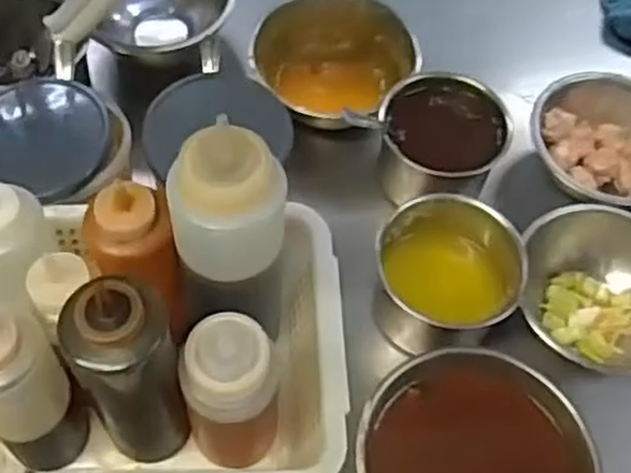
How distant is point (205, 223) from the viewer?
0.47 meters

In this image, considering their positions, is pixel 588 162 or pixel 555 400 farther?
pixel 588 162

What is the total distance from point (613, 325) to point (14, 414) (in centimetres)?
50.3

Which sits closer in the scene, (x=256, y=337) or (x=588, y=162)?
(x=256, y=337)

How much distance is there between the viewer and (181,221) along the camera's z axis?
1.573ft

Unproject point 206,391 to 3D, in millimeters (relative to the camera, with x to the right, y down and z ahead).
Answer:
(-71, 100, 489)

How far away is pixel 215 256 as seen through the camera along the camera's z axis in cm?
48.5

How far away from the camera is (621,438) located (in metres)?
0.66

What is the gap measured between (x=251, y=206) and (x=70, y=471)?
0.957ft

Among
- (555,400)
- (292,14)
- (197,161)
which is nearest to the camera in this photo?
(197,161)

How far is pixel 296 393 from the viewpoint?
2.012ft

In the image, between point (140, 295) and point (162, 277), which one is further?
point (162, 277)

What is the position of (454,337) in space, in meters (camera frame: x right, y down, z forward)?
(0.115, 0.084, 0.642)

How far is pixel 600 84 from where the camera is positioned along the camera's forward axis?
76.9cm

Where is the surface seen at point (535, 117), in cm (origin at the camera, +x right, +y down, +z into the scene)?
(21.4, -11.6, 74.2)

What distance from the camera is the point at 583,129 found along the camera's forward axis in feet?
2.56

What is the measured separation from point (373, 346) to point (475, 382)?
0.10 m

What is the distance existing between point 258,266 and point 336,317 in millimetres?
100

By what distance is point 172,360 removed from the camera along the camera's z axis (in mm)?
497

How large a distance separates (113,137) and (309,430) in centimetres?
30.2

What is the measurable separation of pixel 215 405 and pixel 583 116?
50.6 cm

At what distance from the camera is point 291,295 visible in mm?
658

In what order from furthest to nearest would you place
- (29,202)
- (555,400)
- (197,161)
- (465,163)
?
(465,163) → (555,400) → (29,202) → (197,161)
